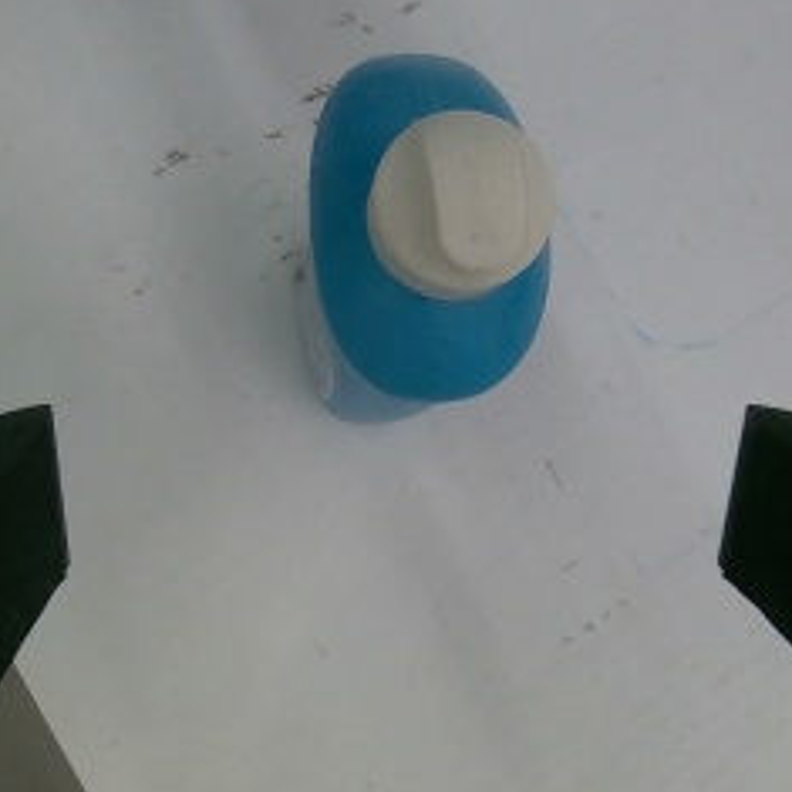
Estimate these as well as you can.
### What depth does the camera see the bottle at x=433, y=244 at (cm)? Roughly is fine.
12 cm

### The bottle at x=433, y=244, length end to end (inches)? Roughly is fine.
3 in

